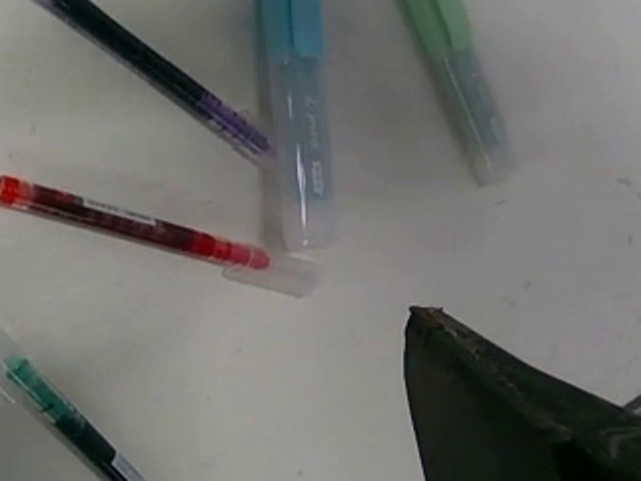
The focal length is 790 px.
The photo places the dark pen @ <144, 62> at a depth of 10.7 inches.
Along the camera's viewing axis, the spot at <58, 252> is 10.4 inches out.
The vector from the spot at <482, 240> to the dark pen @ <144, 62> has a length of 8.3 inches.
